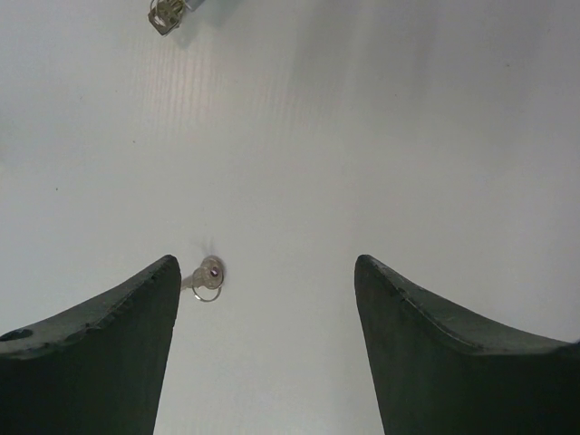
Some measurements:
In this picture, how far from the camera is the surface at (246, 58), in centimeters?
about 24.5 cm
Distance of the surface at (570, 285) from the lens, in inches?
about 8.1 in
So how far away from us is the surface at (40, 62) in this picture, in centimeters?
about 28.5 cm
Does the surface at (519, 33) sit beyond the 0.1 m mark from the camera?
yes
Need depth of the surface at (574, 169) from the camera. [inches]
about 8.0 in
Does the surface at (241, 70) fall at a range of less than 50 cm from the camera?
yes
